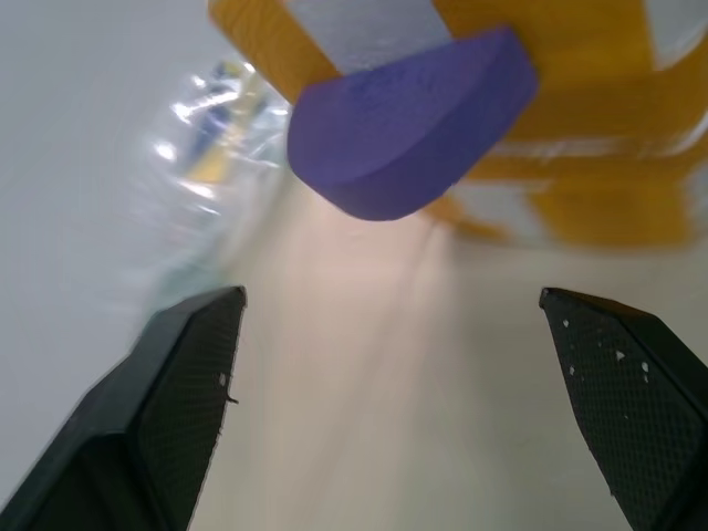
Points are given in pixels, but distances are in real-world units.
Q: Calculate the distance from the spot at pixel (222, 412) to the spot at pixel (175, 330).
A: about 2.2 centimeters
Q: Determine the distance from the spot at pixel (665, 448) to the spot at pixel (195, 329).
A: about 7.6 centimeters
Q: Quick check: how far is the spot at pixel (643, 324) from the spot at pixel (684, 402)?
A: about 1.7 centimeters
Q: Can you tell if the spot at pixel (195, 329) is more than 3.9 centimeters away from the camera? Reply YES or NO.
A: YES
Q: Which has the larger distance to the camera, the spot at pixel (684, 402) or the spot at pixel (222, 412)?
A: the spot at pixel (222, 412)
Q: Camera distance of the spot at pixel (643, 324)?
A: about 7.4 centimeters
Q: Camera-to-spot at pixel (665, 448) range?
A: about 6.4 centimeters
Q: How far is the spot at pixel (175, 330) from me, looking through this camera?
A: about 7.2 centimeters
